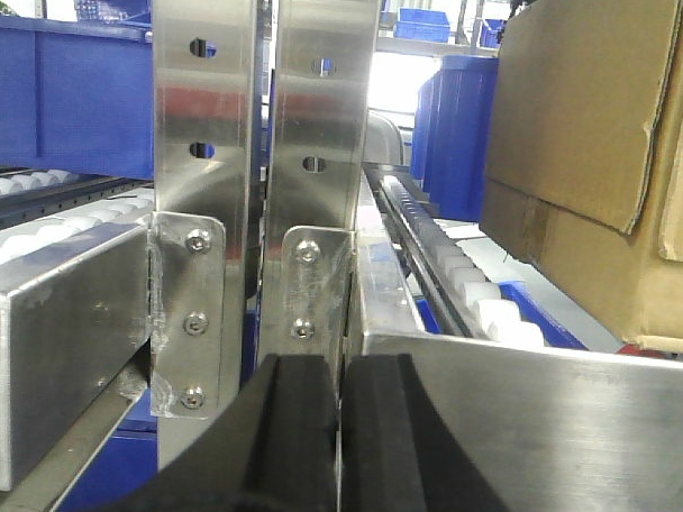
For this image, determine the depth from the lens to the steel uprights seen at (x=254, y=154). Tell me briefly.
Close to 28.0cm.

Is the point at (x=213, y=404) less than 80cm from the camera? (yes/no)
Yes

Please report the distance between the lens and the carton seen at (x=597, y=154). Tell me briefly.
About 33.3cm from the camera.

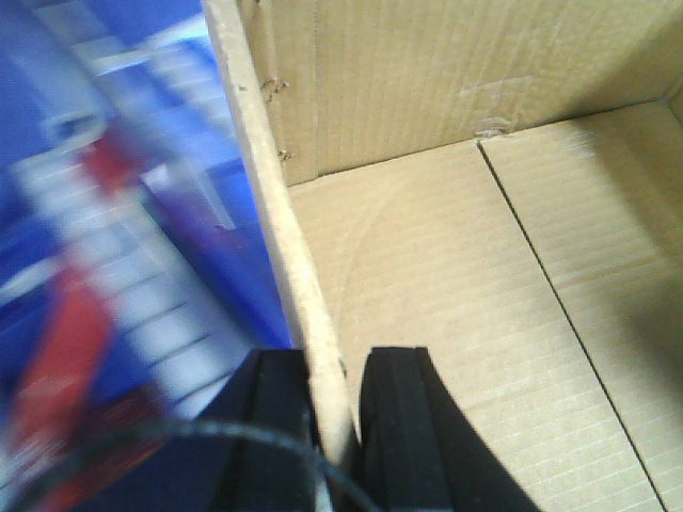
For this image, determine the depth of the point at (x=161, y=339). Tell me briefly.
Close to 37.6cm.

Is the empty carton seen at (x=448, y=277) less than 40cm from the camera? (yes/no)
Yes

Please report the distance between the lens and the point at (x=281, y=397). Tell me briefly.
About 8.9cm from the camera.

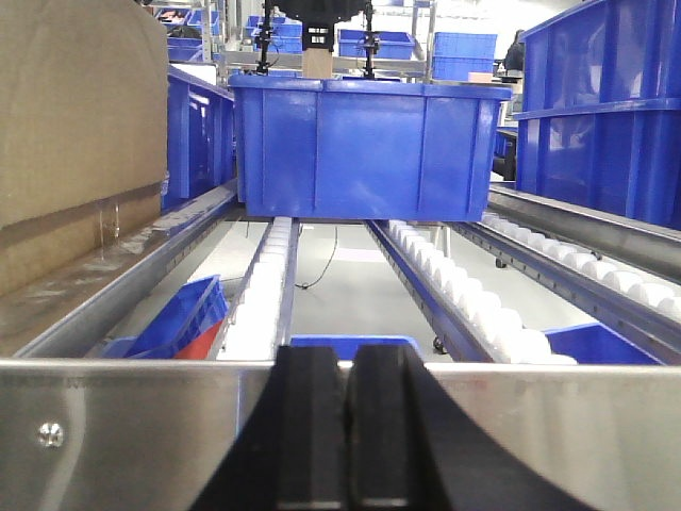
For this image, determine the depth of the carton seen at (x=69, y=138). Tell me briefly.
Close to 33.9cm.

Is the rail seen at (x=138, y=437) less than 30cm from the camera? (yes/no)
Yes

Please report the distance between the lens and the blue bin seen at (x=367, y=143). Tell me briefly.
About 68.1cm from the camera.

